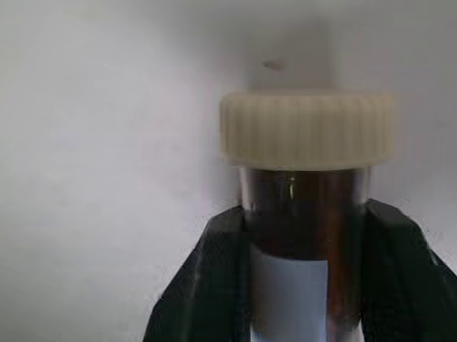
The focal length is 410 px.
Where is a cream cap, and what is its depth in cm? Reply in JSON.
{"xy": [305, 132], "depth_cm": 6.9}
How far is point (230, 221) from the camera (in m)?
0.079
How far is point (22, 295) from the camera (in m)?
0.116
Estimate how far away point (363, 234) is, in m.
0.081
